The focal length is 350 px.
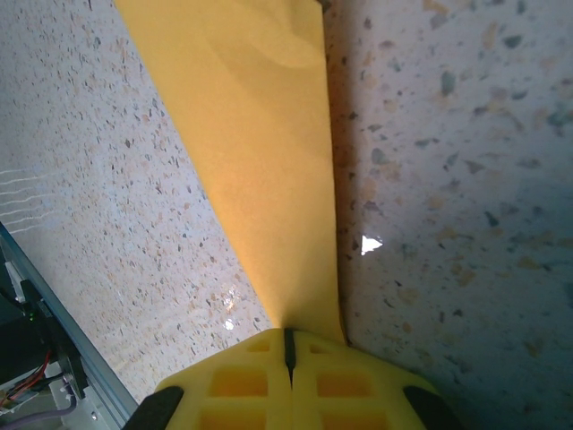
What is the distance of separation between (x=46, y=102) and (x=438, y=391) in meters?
0.225

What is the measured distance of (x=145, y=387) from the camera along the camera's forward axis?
0.217 meters

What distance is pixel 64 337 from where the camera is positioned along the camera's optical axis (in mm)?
378

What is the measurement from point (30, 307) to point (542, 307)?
0.539 metres

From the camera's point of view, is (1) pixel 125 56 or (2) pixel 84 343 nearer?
(1) pixel 125 56

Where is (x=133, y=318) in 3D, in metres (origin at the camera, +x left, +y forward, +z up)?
(0.085, 0.191, -0.055)

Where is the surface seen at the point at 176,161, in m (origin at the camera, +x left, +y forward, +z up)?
(0.035, 0.111, 0.018)

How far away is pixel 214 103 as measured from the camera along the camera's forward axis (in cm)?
8.5

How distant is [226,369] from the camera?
0.226 feet

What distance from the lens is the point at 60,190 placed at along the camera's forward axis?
22.4 centimetres

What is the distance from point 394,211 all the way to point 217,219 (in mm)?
57

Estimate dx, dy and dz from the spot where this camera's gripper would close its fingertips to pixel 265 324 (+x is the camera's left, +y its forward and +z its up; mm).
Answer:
(8, 9, 4)

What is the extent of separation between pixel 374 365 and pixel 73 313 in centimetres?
33.0

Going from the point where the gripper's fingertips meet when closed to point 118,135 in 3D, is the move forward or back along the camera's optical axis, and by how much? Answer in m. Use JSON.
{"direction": "forward", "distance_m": 0.043}

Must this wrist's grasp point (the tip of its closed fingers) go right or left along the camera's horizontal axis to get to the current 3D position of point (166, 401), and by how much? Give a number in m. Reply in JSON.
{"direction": "left", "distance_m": 0.021}

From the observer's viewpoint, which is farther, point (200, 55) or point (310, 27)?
point (200, 55)

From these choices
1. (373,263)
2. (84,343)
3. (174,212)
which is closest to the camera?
(373,263)

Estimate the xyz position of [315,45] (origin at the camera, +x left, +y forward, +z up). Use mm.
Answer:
(-5, 62, 31)

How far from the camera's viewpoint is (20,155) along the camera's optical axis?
281 millimetres

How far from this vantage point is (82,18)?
0.128 metres

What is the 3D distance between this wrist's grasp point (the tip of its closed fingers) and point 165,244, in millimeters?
69

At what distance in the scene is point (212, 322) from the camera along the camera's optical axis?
0.412ft

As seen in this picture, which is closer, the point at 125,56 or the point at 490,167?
the point at 490,167

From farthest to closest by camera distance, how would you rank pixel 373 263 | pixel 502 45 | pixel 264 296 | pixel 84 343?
pixel 84 343 > pixel 264 296 > pixel 373 263 > pixel 502 45

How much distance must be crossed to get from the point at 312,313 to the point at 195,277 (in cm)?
5.6

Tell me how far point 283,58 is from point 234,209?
0.132 feet

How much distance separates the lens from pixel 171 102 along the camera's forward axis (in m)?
0.100
